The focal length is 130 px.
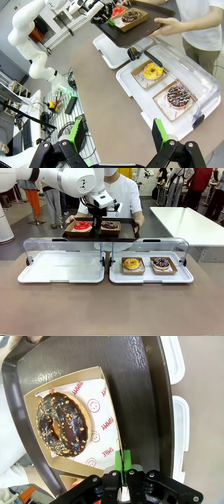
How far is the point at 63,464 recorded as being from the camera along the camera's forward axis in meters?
0.197

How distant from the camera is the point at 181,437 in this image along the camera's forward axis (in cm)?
35.0

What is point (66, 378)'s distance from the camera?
0.477 ft

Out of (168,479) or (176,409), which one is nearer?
(168,479)

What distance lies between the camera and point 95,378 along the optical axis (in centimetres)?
14.4

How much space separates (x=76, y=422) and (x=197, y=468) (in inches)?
18.80

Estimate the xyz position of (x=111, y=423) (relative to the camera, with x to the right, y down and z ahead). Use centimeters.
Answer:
(0.0, 0.3, 15.5)

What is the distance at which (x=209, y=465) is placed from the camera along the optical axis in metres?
0.366

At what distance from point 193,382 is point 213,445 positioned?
235mm

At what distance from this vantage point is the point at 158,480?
3.68 inches

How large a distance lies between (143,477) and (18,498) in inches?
139.31

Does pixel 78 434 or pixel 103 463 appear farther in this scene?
pixel 103 463

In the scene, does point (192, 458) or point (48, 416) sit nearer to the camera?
point (48, 416)

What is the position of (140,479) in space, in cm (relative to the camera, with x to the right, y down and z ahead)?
(2.3, 4.8, 9.5)

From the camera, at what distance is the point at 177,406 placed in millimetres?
321

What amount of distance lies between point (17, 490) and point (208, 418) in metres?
3.431

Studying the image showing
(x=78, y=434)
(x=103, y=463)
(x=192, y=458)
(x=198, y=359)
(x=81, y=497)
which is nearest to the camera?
(x=81, y=497)

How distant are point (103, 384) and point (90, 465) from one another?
0.123 metres

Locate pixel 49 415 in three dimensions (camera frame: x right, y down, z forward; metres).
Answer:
(-0.083, -0.008, 0.155)

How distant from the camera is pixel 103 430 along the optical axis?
0.161 metres

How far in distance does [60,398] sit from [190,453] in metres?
0.430

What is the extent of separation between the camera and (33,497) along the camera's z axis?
3974 mm

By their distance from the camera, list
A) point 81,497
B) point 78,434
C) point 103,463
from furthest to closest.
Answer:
point 103,463, point 78,434, point 81,497
